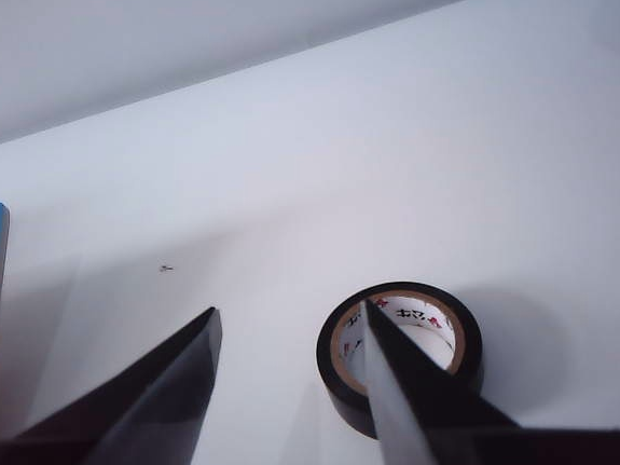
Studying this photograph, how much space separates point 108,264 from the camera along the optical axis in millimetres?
306

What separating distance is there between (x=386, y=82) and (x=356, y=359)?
27.4 centimetres

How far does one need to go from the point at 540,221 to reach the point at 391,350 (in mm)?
171

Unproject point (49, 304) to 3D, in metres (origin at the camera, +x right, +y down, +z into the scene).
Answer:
(-0.152, 0.042, 0.290)

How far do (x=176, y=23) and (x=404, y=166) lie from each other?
1.078 ft

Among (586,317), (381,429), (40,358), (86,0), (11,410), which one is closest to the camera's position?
(381,429)

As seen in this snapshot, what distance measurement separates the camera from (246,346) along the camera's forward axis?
22.8cm

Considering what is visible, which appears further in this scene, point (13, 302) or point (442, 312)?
point (13, 302)

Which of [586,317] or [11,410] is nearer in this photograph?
[586,317]

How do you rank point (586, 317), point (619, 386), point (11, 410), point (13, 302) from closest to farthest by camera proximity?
point (619, 386) < point (586, 317) < point (11, 410) < point (13, 302)

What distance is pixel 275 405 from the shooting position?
0.200 m

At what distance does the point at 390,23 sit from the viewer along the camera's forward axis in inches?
20.37

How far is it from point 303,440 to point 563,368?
0.331 feet

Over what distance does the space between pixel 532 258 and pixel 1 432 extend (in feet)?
0.835

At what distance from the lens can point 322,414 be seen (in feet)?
0.631

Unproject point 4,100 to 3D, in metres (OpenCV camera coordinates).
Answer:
(-0.317, -0.137, 0.519)

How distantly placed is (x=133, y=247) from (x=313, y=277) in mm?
130

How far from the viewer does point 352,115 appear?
0.380 meters

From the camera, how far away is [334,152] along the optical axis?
0.345m

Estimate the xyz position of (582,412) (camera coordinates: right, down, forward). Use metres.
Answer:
(0.094, 0.062, 0.169)

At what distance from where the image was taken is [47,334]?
0.269 meters

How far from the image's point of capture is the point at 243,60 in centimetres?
54.8

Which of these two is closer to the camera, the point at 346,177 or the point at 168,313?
the point at 168,313
